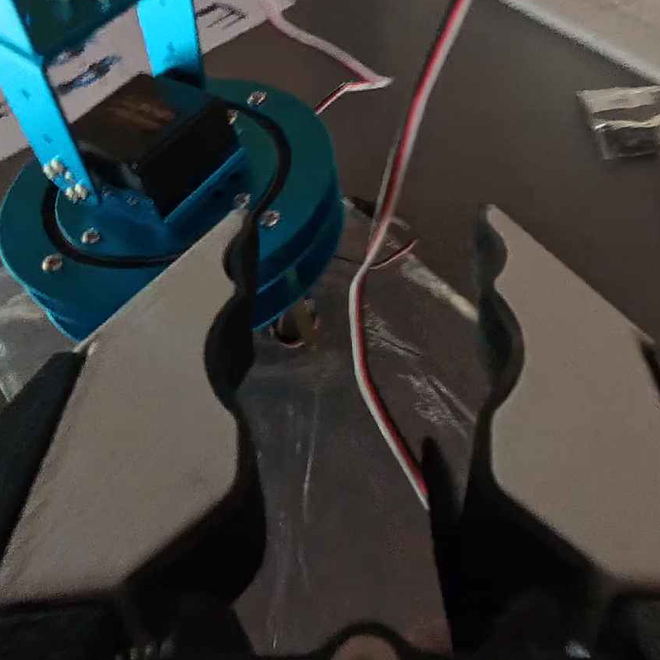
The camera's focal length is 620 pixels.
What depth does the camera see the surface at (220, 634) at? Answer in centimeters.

I'd estimate 6.1 cm.

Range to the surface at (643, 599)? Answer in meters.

0.062 m from the camera.

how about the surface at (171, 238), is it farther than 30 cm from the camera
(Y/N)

N

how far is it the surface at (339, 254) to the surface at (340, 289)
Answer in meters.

It comes to 0.021 m.

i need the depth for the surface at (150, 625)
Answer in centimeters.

Approximately 7.0 cm.

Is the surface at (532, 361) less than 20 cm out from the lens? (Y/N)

Y

